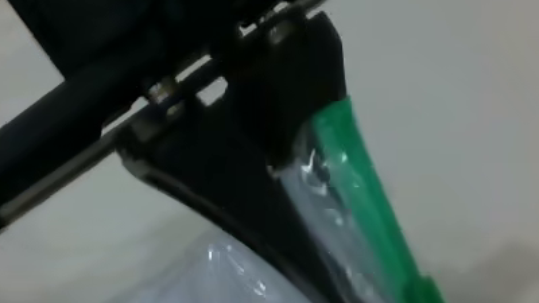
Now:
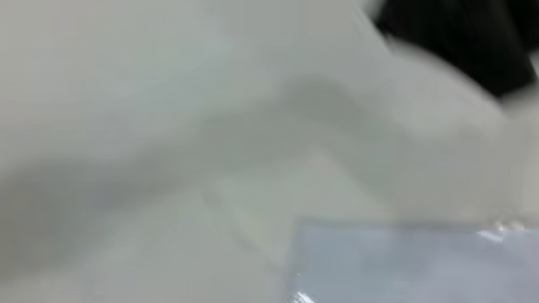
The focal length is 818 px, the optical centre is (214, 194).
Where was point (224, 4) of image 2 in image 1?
hidden
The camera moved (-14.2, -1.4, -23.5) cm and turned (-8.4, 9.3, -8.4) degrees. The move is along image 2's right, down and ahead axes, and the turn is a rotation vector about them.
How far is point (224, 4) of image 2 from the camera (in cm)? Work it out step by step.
Match in image 1: hidden, so can't triangulate
Depth by eye ≈ 81.2 cm
